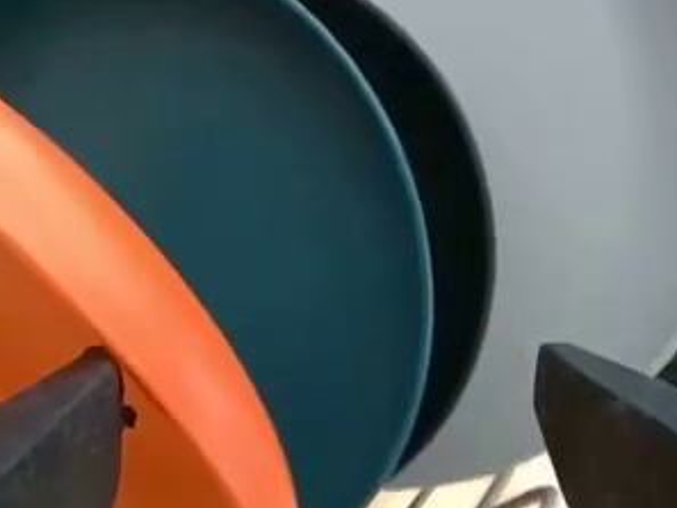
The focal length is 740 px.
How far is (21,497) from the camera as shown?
2.74 inches

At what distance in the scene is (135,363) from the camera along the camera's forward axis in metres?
0.103

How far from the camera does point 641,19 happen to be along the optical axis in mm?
226

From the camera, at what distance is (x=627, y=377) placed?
0.096 meters

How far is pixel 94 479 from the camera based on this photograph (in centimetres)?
9.0

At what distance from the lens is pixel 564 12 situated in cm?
23.2

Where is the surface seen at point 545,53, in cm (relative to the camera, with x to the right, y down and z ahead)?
(6.3, -6.2, 23.6)

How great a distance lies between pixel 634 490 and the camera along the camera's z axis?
0.087 metres

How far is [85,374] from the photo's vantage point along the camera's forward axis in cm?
9.1

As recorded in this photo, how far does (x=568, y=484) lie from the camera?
0.101m

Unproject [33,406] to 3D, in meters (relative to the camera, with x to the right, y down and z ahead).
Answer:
(-0.035, 0.017, 0.081)

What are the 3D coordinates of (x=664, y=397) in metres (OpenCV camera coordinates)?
(0.037, 0.017, 0.089)

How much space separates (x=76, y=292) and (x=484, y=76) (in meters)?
0.174

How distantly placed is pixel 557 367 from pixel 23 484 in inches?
2.72
